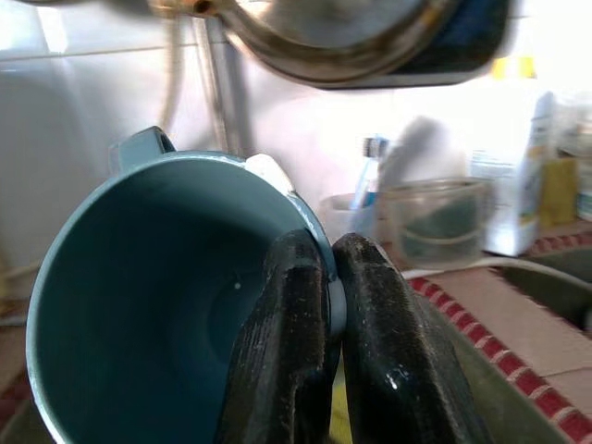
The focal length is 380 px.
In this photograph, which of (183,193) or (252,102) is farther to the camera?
(252,102)

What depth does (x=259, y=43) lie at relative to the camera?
372 millimetres

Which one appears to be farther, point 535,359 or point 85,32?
point 85,32

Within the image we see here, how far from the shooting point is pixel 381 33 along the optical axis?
35.4 centimetres

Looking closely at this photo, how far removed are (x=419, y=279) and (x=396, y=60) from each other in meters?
0.237

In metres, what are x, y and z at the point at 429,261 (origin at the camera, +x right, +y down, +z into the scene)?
(0.143, 0.045, 0.406)

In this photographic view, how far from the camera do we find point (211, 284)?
129 millimetres

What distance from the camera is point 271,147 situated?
0.441m

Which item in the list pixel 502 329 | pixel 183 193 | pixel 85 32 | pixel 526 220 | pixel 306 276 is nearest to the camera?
pixel 306 276

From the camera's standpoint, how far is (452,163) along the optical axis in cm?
49.0

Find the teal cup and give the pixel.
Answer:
[147, 305]

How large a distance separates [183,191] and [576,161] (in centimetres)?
55.6

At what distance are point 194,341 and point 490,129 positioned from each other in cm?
40.9

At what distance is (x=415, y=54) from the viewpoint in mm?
401

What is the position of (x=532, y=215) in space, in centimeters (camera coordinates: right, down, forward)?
(27.6, -0.6, 43.6)

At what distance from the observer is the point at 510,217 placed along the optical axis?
1.390ft

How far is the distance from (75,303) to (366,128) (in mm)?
419

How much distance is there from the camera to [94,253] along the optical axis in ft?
0.280
